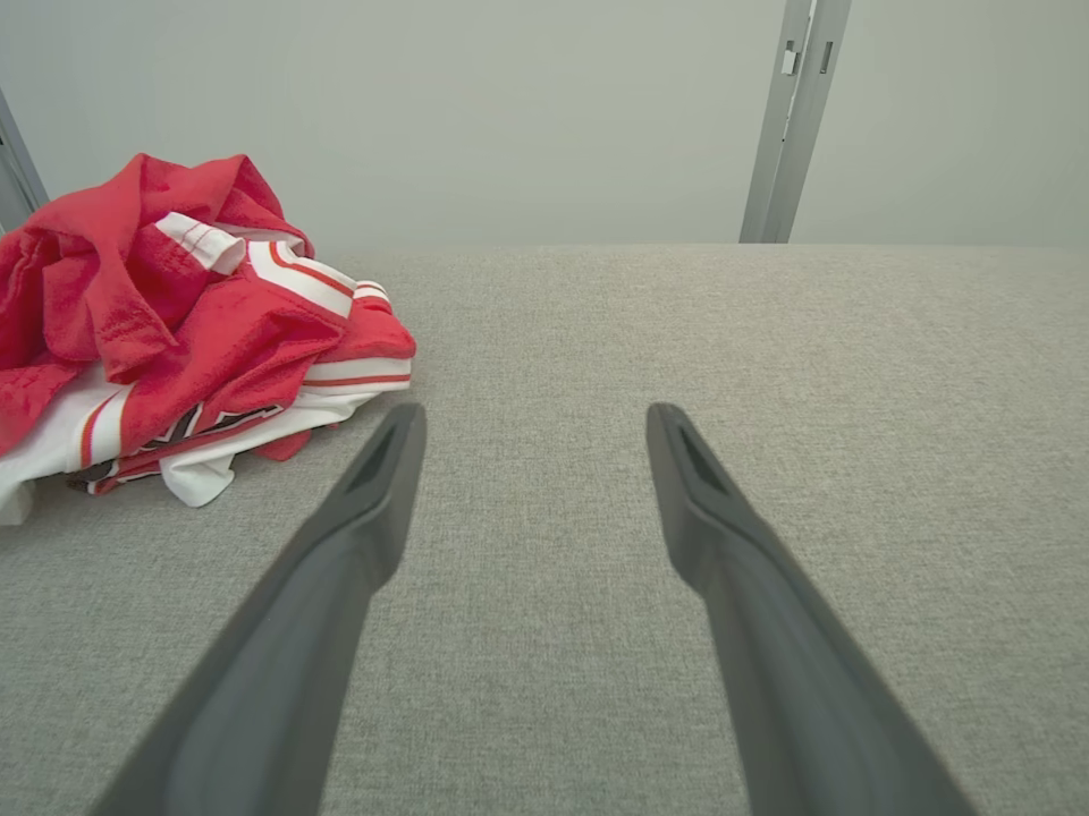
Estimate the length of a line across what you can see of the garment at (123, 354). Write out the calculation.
True span ≈ 14.4 cm
Endpoints: (42, 208), (207, 503)
Apparent span = √((207 − 42)² + (503 − 208)²) = 338 px
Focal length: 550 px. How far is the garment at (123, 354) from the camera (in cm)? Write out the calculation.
Distance from the camera = focal length × true span ÷ apparent span = 550 × 14.4 ÷ 338 = 23.4 cm
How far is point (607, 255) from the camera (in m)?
0.449
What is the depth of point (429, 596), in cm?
20.5
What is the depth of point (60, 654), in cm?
19.2
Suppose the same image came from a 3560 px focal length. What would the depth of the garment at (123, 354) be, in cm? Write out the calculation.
Distance from the camera = focal length × true span ÷ apparent span = 3560 × 14.4 ÷ 338 = 151.7 cm
